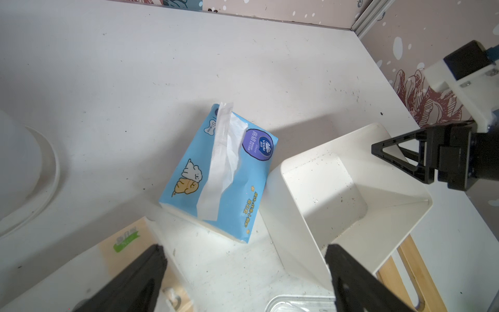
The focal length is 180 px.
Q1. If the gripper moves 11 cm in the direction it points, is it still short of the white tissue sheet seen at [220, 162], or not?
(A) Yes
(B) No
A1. (B) No

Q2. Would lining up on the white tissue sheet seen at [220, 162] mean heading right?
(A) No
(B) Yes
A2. (A) No

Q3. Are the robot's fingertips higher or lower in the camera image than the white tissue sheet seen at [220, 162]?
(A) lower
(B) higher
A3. (A) lower

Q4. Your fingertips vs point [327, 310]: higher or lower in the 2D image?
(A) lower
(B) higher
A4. (B) higher

